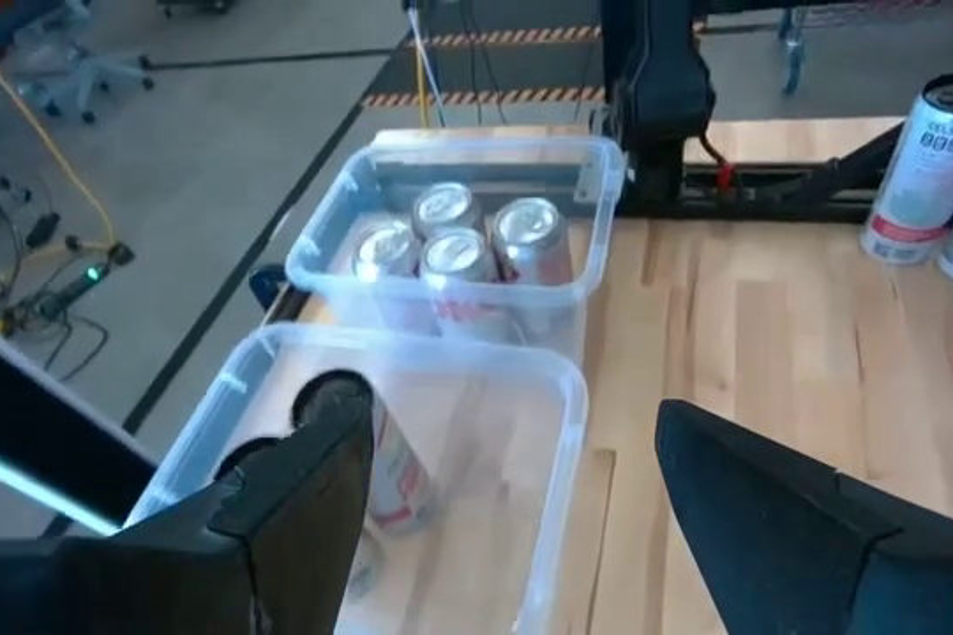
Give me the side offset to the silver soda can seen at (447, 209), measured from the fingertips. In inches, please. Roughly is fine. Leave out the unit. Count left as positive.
1
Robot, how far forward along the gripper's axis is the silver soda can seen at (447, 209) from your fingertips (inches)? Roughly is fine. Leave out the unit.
17
